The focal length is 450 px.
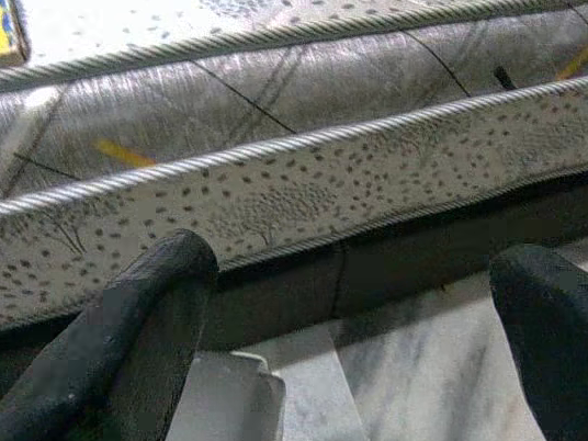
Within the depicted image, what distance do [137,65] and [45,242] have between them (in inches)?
5.13

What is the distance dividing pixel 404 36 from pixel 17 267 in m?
0.299

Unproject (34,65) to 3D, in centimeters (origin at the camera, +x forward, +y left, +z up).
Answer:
(26.2, 14.6, 8.7)

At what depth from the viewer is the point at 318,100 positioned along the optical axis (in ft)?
0.970

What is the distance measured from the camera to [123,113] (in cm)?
26.8

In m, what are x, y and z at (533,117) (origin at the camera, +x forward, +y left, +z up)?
(0.374, -0.204, 0.087)

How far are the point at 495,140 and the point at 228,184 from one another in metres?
0.233

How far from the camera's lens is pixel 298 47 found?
0.926ft

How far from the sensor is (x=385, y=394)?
0.573 meters

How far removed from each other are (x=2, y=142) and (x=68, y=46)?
2.73 inches

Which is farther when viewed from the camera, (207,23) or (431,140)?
(431,140)

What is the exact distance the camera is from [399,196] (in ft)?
1.329

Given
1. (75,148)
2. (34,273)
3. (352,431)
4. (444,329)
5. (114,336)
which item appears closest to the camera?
(114,336)

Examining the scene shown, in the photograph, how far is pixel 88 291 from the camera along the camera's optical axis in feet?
1.168

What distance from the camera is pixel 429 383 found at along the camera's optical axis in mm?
584

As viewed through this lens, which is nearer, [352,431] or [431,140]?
[431,140]

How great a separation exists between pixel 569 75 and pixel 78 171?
1.224ft

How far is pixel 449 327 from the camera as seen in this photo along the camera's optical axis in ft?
2.058

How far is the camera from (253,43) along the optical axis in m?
0.278

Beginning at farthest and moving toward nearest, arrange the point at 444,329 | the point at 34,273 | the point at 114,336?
1. the point at 444,329
2. the point at 34,273
3. the point at 114,336

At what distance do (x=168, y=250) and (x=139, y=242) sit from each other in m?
0.255

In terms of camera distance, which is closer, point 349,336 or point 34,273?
point 34,273

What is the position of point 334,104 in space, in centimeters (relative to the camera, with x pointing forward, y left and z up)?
(30.1, -2.7, 7.7)
